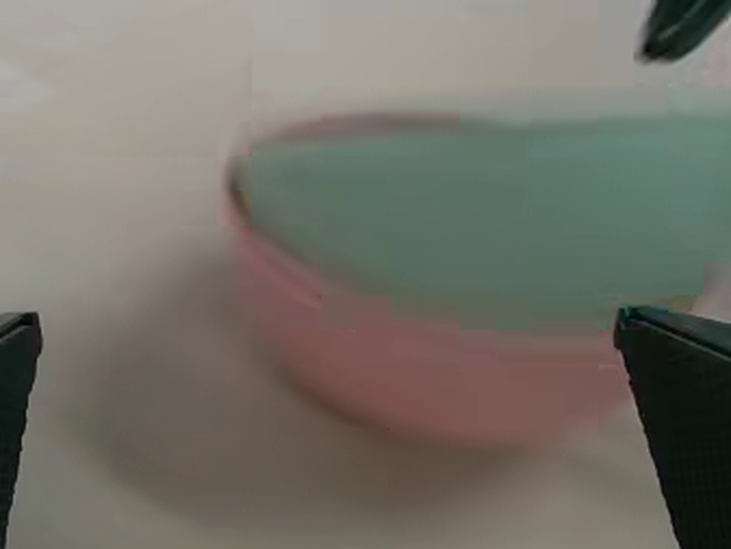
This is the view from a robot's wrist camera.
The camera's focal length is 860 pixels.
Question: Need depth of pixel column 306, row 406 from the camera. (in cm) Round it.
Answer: about 25 cm

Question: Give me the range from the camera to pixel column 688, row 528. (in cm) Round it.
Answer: about 9 cm

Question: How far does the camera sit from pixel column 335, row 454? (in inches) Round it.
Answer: about 9 in

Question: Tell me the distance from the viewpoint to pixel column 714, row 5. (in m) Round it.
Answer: about 0.24 m

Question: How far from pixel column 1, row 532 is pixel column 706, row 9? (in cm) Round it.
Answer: about 23 cm

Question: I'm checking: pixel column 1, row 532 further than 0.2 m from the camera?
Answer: nope

